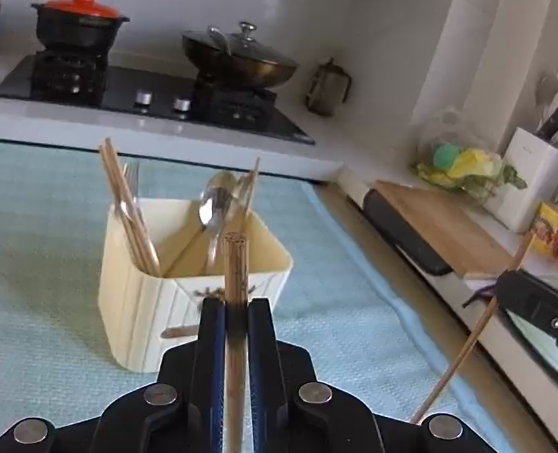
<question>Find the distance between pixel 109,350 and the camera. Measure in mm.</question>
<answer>It's about 383 mm away.</answer>
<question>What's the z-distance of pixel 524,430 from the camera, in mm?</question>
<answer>It's roughly 457 mm from the lens.</answer>
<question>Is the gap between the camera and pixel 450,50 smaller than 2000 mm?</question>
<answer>yes</answer>
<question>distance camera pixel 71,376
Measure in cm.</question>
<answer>33.7 cm from the camera.</answer>
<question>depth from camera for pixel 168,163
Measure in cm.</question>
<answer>77.4 cm, roughly.</answer>
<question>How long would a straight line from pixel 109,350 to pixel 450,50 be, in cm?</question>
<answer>About 105.1 cm, straight-line.</answer>
